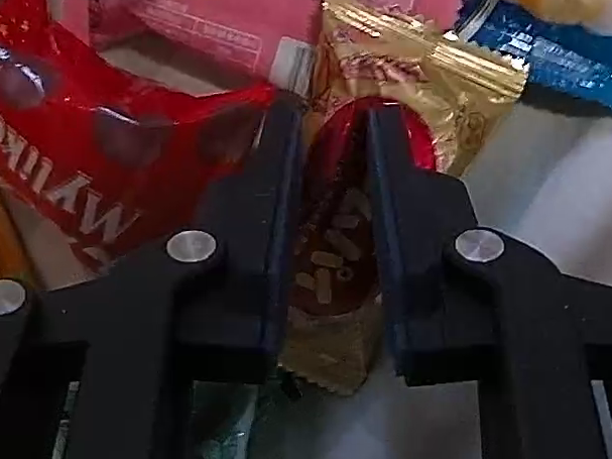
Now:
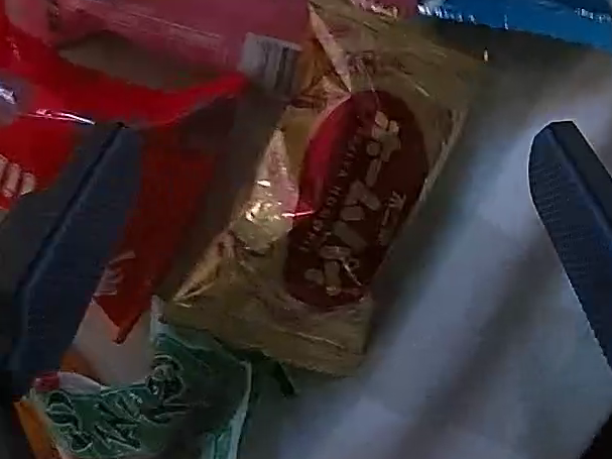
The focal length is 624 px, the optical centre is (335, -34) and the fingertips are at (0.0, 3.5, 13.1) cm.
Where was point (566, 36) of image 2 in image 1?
[585, 94]
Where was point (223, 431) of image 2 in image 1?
[227, 438]
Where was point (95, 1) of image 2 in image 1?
out of view
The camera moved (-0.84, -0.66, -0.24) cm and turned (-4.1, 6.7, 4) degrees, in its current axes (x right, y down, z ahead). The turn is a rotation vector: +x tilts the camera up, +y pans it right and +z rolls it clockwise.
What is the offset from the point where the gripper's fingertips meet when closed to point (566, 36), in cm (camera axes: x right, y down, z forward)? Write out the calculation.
Match in image 1: (585, 94)
Lens distortion: too large to triangulate
Depth by eye ≈ 14.4 cm
Right of the camera ≈ 5.6 cm
Down from the camera ≈ 1.7 cm
From the fingertips = (right, down, depth) − fingertips = (5.6, 1.7, 14.4) − (0.0, 3.5, 13.1) = (5.6, -1.8, 1.3) cm
Is that point where the fingertips would close? no
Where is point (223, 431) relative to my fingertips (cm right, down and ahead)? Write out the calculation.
Match in image 1: (227, 438)
Lens distortion: too large to triangulate
Depth by eye ≈ 12.4 cm
Right of the camera ≈ -2.9 cm
Down from the camera ≈ 11.8 cm
From the fingertips = (right, down, depth) − fingertips = (-2.9, 11.8, 12.4) − (0.0, 3.5, 13.1) = (-2.9, 8.3, -0.7) cm
Is that point where the fingertips would close? no
